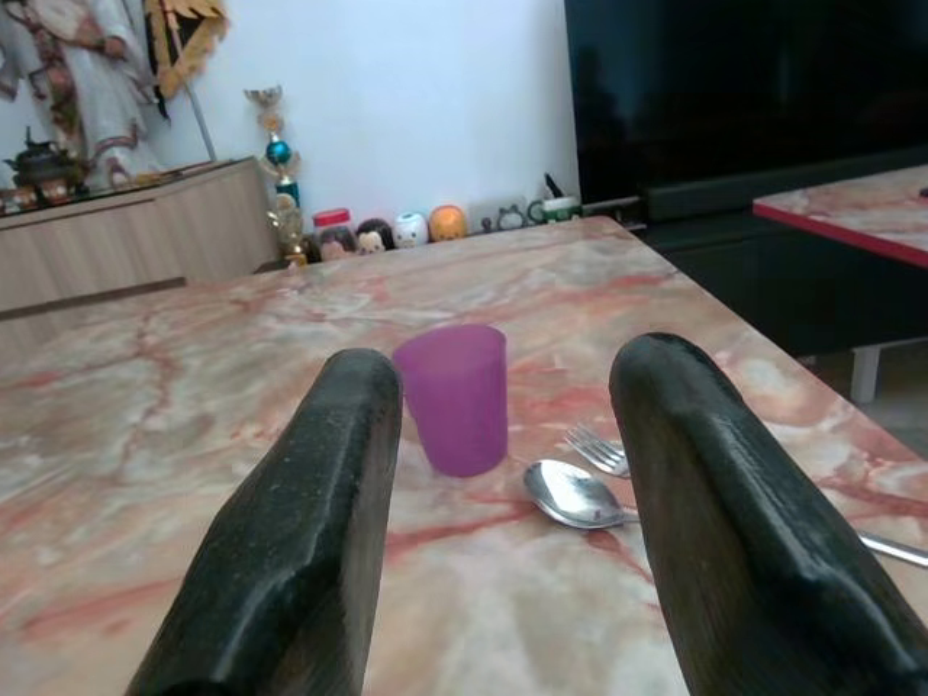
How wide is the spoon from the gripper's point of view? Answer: Around 33 mm across.
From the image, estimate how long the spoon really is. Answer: It's about 60 mm long.
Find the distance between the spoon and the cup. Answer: Estimated: 88 mm.
